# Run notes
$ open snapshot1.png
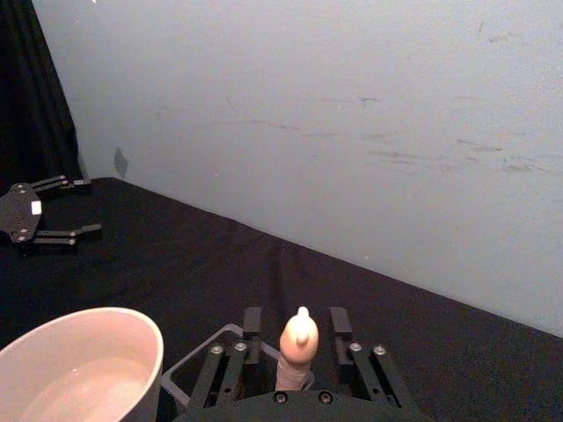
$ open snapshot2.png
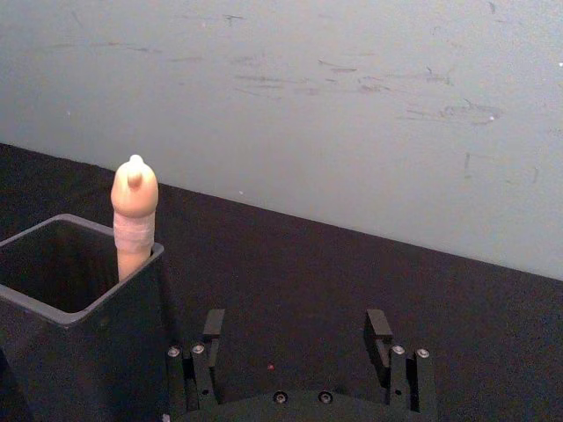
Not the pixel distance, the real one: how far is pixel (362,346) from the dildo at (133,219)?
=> 22 cm
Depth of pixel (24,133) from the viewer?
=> 56 cm
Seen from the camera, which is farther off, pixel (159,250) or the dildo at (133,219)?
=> Pixel (159,250)
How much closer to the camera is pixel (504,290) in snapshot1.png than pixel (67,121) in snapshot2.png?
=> 14 cm
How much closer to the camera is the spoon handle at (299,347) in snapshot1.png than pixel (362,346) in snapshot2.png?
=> 13 cm
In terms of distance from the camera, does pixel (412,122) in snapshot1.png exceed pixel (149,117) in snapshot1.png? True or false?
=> False
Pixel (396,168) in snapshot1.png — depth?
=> 40 cm
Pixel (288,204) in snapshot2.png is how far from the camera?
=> 45 cm
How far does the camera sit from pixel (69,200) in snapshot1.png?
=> 73 cm
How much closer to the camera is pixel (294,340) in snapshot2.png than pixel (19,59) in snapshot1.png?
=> 50 cm
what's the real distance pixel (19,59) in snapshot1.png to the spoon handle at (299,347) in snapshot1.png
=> 96 cm
